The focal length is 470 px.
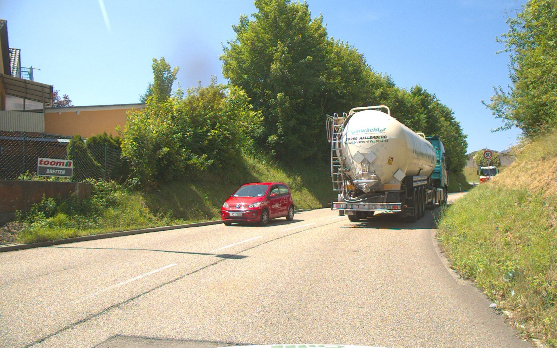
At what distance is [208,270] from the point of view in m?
8.53

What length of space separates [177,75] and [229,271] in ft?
51.1

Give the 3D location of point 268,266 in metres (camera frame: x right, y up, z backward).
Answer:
(-0.27, -1.71, -8.84)

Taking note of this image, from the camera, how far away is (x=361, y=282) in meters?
7.30

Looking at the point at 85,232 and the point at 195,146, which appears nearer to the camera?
the point at 85,232

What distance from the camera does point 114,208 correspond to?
15.4m

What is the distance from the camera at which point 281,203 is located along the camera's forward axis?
17.6m

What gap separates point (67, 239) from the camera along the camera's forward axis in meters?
11.5

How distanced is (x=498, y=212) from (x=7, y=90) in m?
24.4

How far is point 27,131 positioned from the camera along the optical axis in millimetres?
22342

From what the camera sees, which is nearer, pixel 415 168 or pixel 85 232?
pixel 85 232

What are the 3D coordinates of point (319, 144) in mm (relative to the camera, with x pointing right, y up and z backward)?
(2868, 1992, -36543)

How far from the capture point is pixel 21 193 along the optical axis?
12829mm

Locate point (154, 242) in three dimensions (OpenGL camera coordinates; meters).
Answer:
(-3.40, -1.79, -12.37)

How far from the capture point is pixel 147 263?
9.22 meters

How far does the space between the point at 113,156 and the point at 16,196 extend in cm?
463

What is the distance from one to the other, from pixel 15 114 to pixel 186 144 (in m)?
11.0

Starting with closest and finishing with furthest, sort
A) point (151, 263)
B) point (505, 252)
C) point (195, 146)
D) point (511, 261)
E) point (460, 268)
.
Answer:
point (511, 261)
point (505, 252)
point (460, 268)
point (151, 263)
point (195, 146)

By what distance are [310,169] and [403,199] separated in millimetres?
20041

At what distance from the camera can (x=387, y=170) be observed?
15078 millimetres

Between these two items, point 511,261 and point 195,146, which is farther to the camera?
point 195,146

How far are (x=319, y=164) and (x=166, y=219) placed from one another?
71.5 feet

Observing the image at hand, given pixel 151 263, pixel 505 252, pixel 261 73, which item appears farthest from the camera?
pixel 261 73
